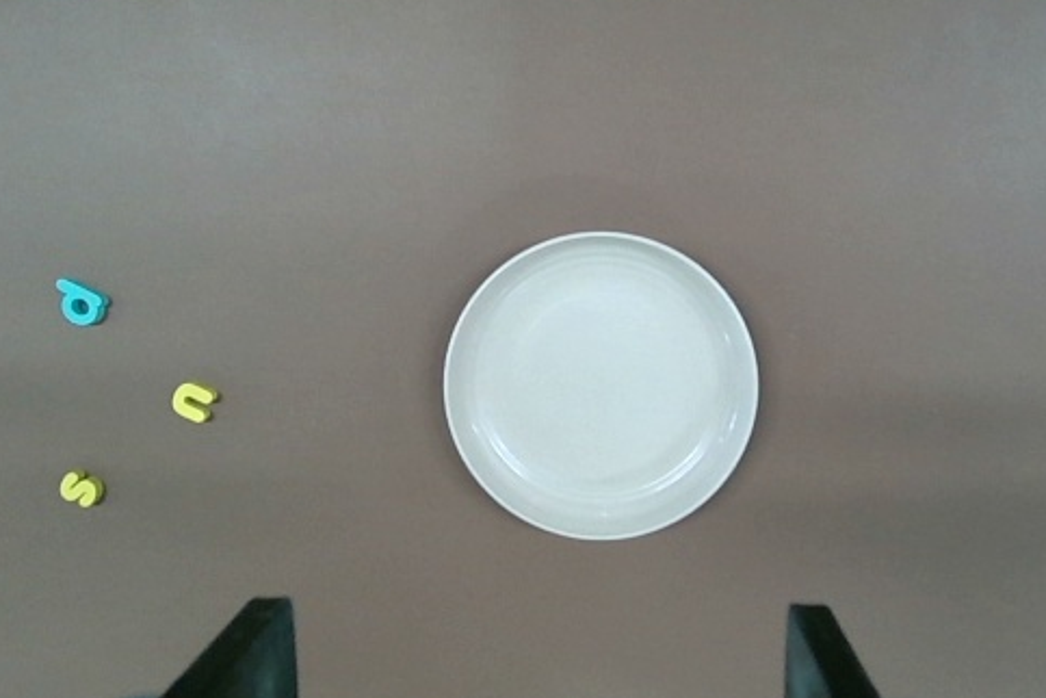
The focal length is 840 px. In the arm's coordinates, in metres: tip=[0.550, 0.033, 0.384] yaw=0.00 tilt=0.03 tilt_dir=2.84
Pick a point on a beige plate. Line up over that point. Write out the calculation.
Beige plate: pixel (600, 384)
Spot straight below the gripper: (597, 346)
Offset right in the picture ≈ 0.002 m
Offset up in the picture ≈ -0.026 m
Picture right, in the arm's axes = (cos(yaw), sin(yaw)) = (cos(0.00), sin(0.00)) = (1.000, 0.000)
Picture up, in the arm's axes = (-sin(yaw), cos(yaw)) = (0.000, 1.000)
Move = offset right × picture right + offset up × picture up = 0.002 × (1.000, 0.000) + (-0.026) × (0.000, 1.000) = (0.002, -0.026) m
Goal = tip + move = (0.550, 0.033) + (0.002, -0.026) = (0.552, 0.007) m
Distance to move = √(0.002² + (-0.026)²) = 0.026 m
Already lined up (within 0.02 m)? 0.026 ≥ 0.02, so no
